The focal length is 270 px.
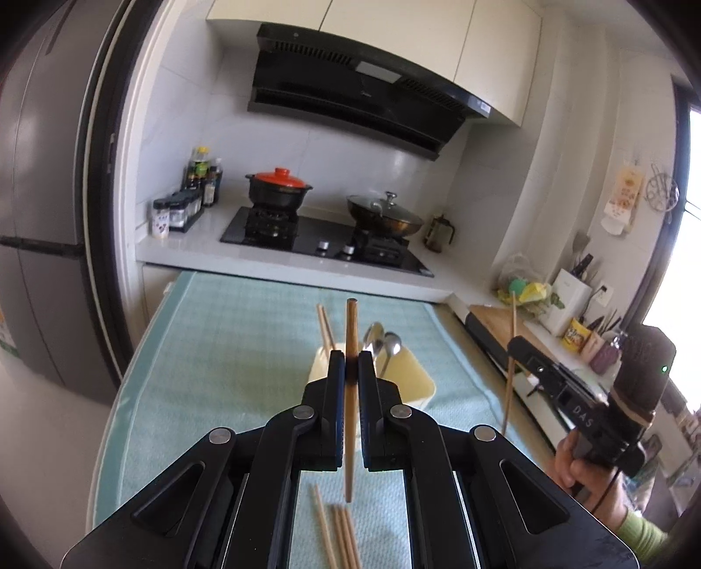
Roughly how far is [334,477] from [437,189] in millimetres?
1353

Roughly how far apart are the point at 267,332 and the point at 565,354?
0.99 meters

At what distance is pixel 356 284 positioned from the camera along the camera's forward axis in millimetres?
799

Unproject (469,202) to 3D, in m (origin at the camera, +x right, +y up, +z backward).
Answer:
(0.580, 0.417, -1.153)

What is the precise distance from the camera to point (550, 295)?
857mm

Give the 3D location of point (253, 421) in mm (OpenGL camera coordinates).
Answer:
(-147, -205, -368)

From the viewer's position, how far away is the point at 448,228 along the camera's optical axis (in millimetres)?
1251

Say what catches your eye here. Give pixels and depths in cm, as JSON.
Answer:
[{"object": "teal tablecloth", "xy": [237, 342], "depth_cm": 50.6}, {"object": "wok", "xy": [386, 215], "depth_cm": 90.1}, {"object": "red-lidded pot", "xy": [278, 188], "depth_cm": 83.1}, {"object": "cream utensil holder", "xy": [414, 379], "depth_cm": 40.4}, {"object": "upright wooden chopstick", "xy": [351, 333], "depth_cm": 14.3}]

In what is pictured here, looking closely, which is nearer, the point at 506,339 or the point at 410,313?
the point at 506,339

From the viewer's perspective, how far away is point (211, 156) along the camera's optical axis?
98.0cm

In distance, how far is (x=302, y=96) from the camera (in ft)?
2.75

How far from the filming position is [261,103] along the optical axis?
850mm

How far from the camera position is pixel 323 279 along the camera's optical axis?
76.7 centimetres

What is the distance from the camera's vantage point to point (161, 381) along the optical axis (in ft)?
1.18

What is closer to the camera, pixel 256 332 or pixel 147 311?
pixel 256 332

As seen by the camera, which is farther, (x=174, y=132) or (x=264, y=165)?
(x=264, y=165)

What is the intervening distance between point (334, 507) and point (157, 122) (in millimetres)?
937

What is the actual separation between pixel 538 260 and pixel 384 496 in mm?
1067
